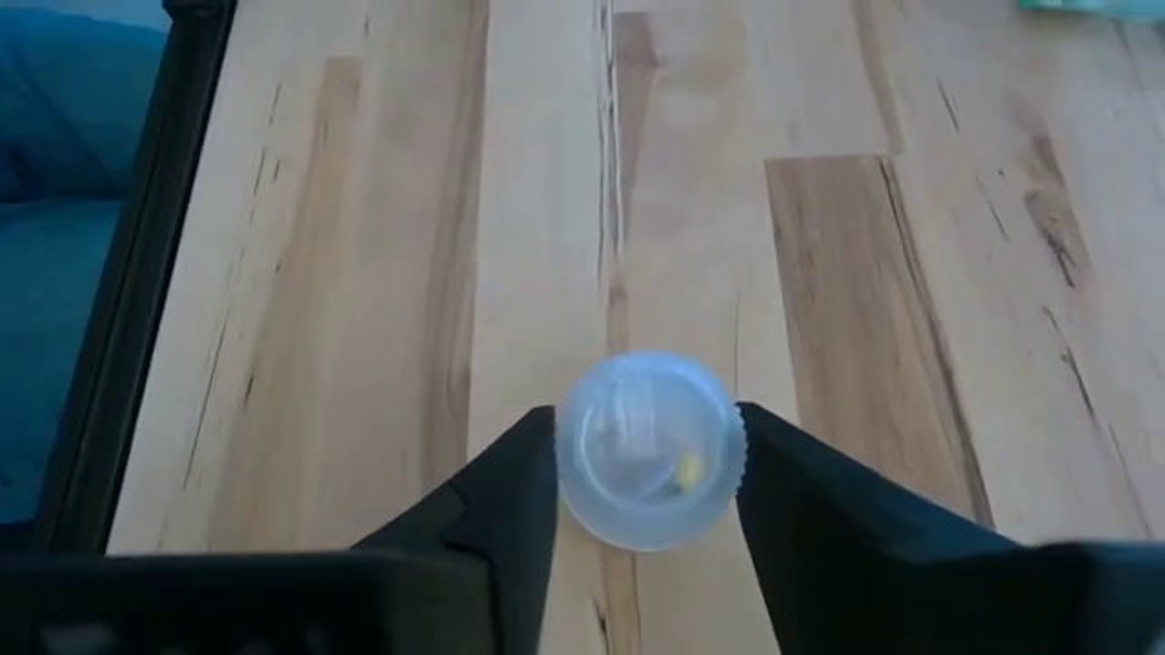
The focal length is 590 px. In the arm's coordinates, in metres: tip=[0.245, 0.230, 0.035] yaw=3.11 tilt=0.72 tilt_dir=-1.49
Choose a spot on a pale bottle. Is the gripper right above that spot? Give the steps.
Pale bottle: pixel (648, 452)
Where the gripper would land: (650, 429)
Error right in the picture ≈ -0.001 m
Error up in the picture ≈ -0.006 m
Picture right, in the arm's axes = (cos(yaw), sin(yaw)) = (cos(3.11), sin(3.11)) = (-1.000, 0.032)
Picture up, in the arm's axes = (-sin(yaw), cos(yaw)) = (-0.032, -1.000)
Move = error right × picture right + error up × picture up = -0.001 × (-1.000, 0.032) + (-0.006) × (-0.032, -1.000) = (0.001, 0.006) m
New position = tip + move = (0.245, 0.230) + (0.001, 0.006) = (0.246, 0.236) m
Distance to move = √(0.001² + 0.006²) = 0.006 m
Lined up (within 0.02 m)? 0.006 < 0.02, so yes
